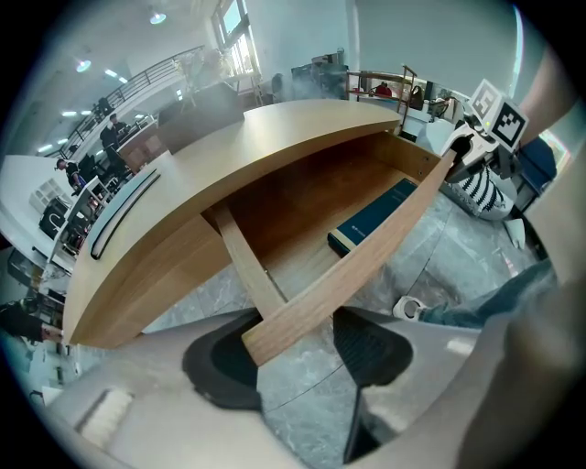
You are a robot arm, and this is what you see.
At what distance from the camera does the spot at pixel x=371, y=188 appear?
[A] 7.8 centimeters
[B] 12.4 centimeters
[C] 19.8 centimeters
C
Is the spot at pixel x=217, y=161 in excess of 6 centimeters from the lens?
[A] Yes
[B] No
A
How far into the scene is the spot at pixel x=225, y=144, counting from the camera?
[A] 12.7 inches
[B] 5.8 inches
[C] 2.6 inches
B
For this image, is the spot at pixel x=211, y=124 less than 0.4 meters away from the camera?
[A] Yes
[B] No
A
